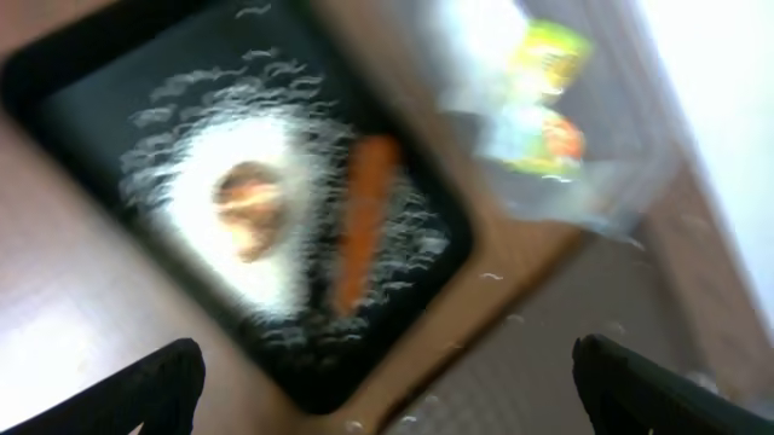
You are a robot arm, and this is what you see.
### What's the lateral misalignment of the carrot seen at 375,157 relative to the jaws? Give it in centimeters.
About 1.0 centimeters left, I think.

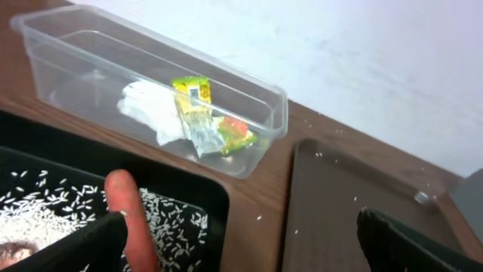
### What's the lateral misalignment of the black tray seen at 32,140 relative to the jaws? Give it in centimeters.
About 21.0 centimeters left, I think.

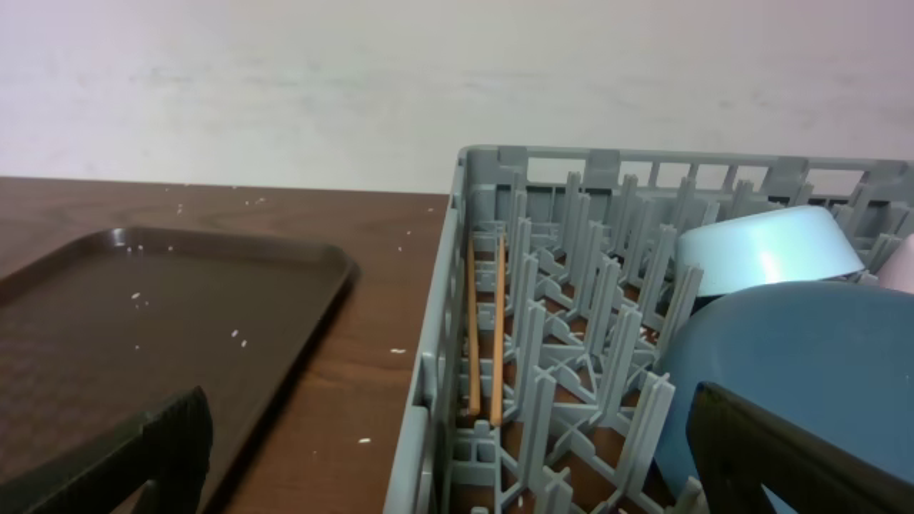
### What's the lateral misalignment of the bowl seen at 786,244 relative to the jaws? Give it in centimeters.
About 21.4 centimeters right, I think.

